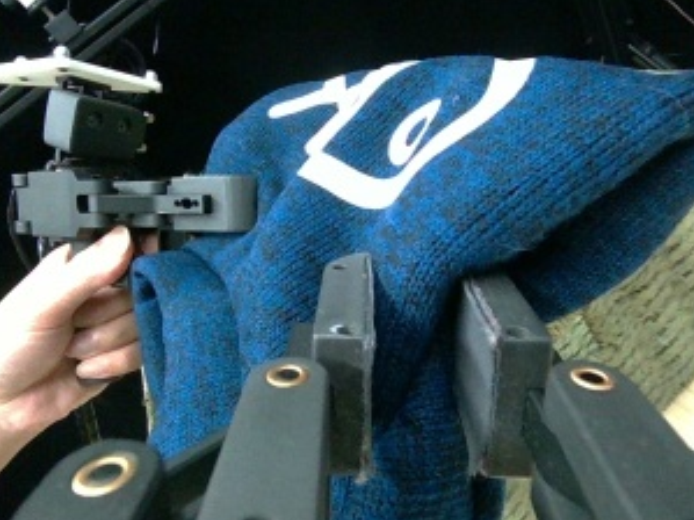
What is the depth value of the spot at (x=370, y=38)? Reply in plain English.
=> About 101.8 cm.
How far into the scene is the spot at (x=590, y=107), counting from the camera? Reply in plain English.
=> The depth is 8.3 cm.
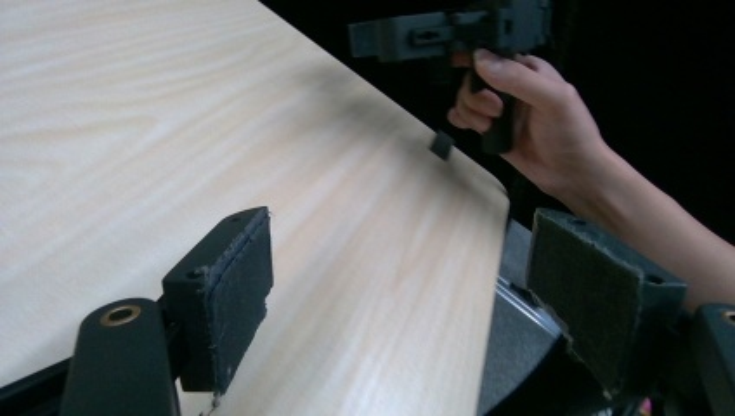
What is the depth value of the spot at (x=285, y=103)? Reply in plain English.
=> About 28.7 cm.
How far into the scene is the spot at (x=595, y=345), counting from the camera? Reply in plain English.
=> The depth is 7.7 cm.
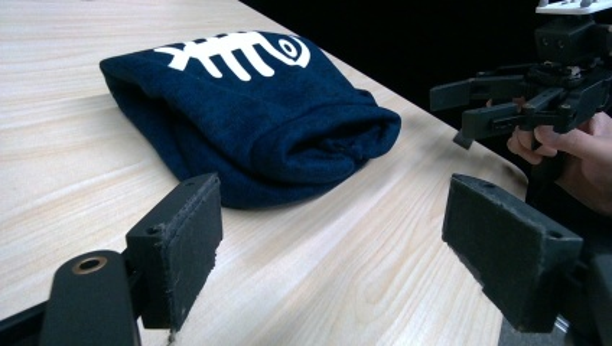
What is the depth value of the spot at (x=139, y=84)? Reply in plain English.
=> About 19.0 cm.
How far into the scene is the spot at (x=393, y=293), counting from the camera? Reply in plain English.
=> The depth is 18.4 cm.
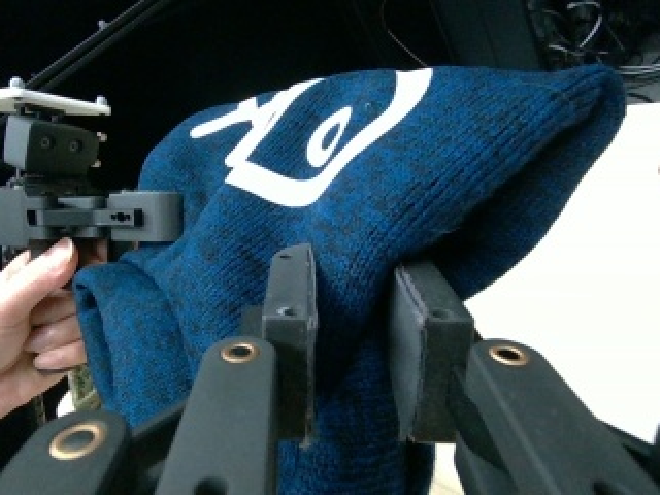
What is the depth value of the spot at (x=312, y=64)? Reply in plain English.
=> About 138.2 cm.
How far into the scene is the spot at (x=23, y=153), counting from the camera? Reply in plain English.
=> The depth is 23.1 cm.
